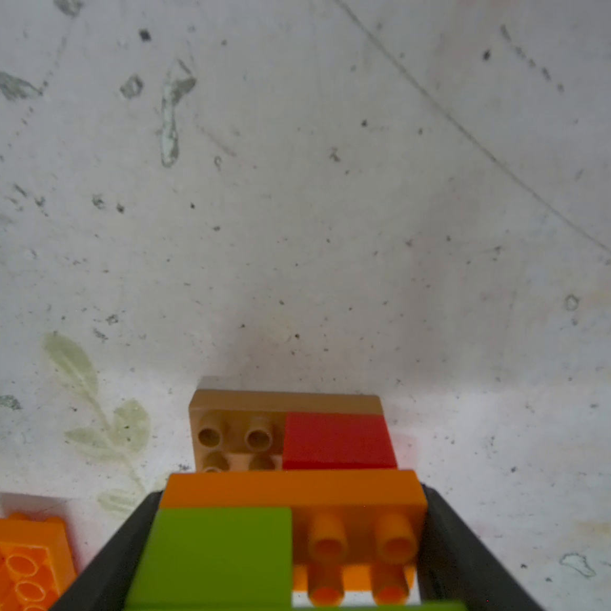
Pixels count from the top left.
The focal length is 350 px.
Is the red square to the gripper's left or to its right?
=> Right, as far as I can tell.
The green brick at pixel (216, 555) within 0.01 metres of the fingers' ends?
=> no
